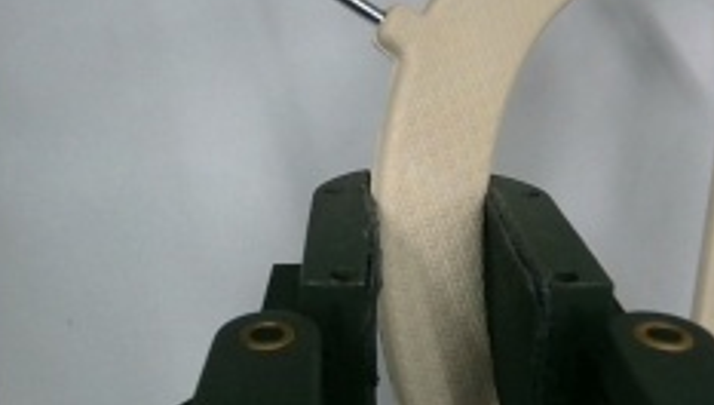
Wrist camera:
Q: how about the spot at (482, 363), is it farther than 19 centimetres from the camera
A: No.
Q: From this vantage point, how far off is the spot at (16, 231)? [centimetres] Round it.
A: Estimated at 14 centimetres.
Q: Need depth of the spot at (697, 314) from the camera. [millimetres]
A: The camera is 135 millimetres from the spot at (697, 314).
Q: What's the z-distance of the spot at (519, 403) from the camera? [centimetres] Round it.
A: The camera is 8 centimetres from the spot at (519, 403).
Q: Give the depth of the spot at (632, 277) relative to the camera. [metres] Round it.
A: 0.14 metres, roughly.
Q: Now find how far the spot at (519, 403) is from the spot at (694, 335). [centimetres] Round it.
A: 2 centimetres
